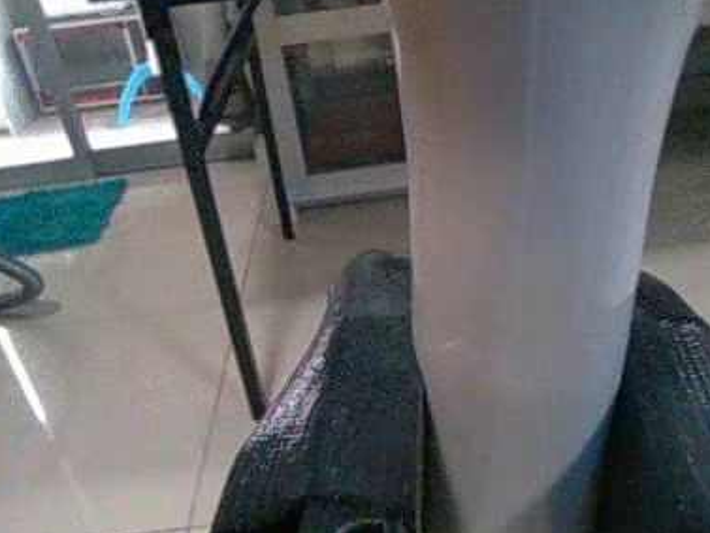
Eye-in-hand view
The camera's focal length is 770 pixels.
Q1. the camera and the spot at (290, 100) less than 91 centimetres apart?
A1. No.

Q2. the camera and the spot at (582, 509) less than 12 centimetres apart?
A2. Yes.

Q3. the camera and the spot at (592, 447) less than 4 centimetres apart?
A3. No.

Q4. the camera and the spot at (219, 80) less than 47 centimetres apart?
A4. No.

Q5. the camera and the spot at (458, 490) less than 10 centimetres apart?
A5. Yes.

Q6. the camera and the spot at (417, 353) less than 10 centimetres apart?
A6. Yes.

